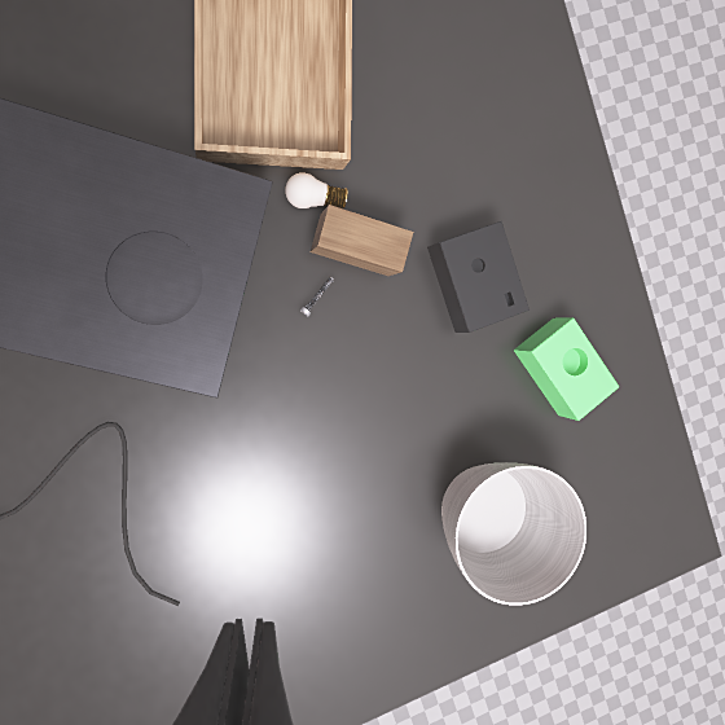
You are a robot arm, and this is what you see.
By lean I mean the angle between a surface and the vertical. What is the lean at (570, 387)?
90 deg
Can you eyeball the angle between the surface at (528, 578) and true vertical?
10 deg
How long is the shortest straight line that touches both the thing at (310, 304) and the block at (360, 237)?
0.5 inches
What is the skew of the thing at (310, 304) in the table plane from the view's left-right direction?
51 deg
